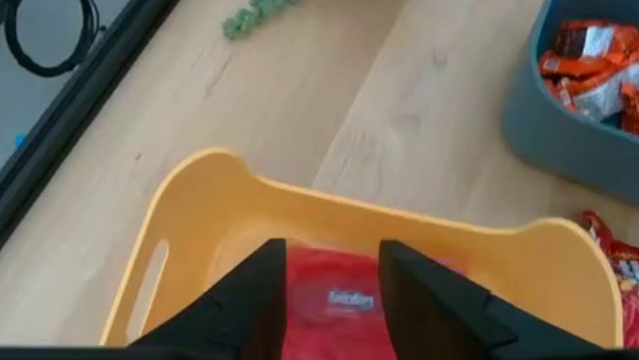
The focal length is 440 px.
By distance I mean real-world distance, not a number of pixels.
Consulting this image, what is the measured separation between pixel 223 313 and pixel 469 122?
26.1 cm

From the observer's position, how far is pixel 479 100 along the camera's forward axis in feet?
0.98

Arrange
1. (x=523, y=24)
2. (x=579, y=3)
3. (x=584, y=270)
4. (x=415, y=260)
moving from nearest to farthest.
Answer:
(x=415, y=260)
(x=584, y=270)
(x=579, y=3)
(x=523, y=24)

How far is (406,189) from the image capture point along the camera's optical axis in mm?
278

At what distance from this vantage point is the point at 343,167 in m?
0.28

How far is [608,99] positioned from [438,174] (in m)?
0.11

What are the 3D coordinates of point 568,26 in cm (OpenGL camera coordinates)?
(16.0, 9.9, -28.5)

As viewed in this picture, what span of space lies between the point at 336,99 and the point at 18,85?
4.467 feet

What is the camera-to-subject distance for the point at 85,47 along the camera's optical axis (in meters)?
1.26

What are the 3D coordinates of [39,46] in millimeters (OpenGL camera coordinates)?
(-835, 398, -1261)

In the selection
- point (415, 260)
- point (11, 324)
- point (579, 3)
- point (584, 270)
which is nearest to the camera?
point (415, 260)

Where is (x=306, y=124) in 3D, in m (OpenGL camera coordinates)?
(-0.009, 0.037, -0.294)

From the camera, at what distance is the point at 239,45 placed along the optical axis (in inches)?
12.45

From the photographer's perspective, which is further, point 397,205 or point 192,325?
point 397,205

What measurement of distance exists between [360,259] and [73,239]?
18.0 cm

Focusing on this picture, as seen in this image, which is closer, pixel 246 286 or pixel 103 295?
pixel 246 286

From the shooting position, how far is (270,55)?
0.31 metres

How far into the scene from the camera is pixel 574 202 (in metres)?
0.27

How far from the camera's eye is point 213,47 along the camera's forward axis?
1.035 ft

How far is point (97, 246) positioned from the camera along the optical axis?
267 millimetres

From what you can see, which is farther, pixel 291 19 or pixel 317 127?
pixel 291 19

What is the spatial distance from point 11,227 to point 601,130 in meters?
0.34

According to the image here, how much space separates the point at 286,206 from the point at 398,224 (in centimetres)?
6.3
